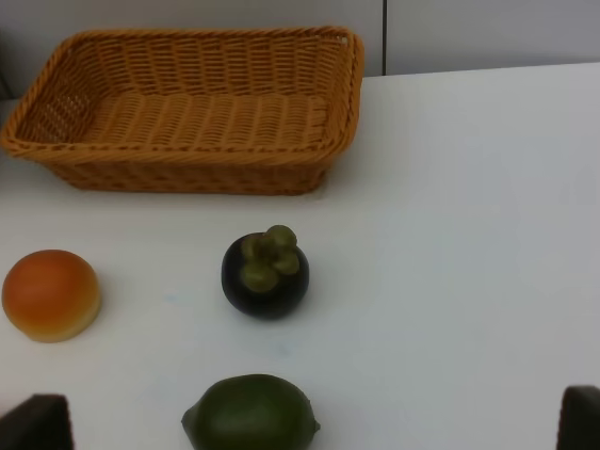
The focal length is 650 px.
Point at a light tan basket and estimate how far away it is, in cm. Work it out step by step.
Location: (184, 172)
Opposite edges: (10, 116), (360, 109)
Span in pixels = sqrt((360 - 10)^2 + (116 - 109)^2) = 350 px
True span ≈ 29.6 cm
Distance from the camera = focal length * true span / span in pixels = 650 * 29.6 / 350 = 55.0 cm
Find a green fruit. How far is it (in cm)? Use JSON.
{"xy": [250, 423], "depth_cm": 36.2}
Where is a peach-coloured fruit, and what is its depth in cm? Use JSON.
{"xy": [51, 293], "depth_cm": 44.7}
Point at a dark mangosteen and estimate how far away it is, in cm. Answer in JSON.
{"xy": [265, 273], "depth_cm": 43.5}
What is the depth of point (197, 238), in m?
0.535
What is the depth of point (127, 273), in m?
0.514
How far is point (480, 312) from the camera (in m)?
0.462
